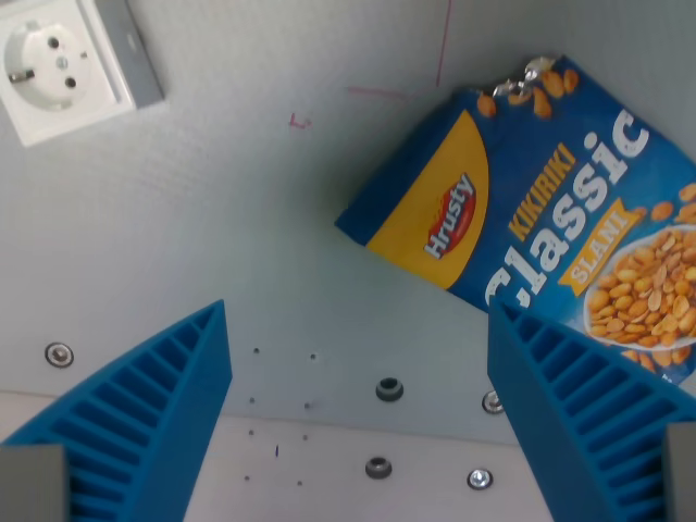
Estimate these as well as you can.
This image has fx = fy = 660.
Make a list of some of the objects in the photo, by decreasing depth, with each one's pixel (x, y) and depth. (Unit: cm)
1. blue peanut snack bag: [544, 194]; 34.6 cm
2. white power socket: [66, 65]; 32.1 cm

